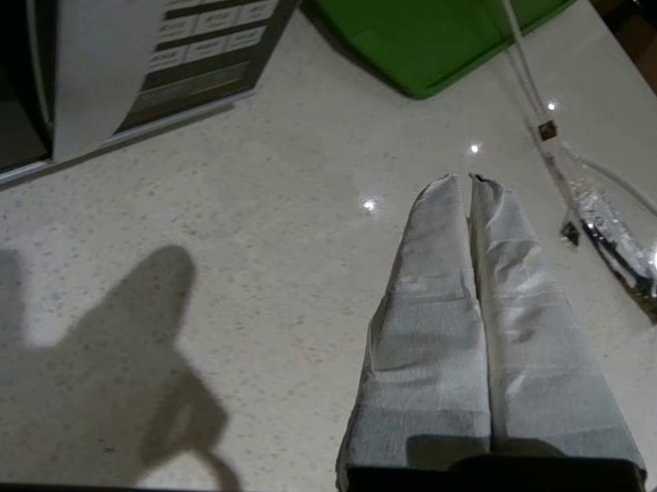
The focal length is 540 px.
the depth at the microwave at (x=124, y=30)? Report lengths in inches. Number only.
7.5

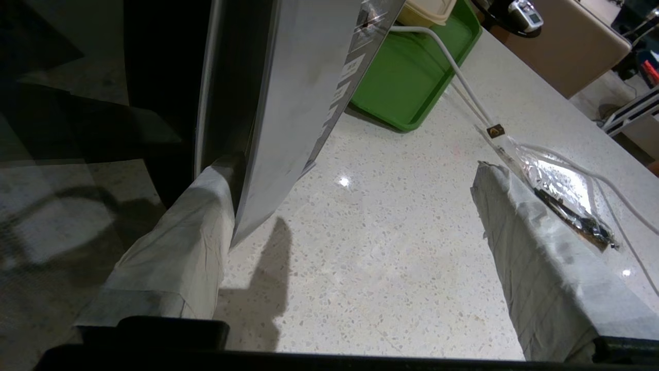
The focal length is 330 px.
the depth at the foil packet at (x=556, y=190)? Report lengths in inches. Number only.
17.2

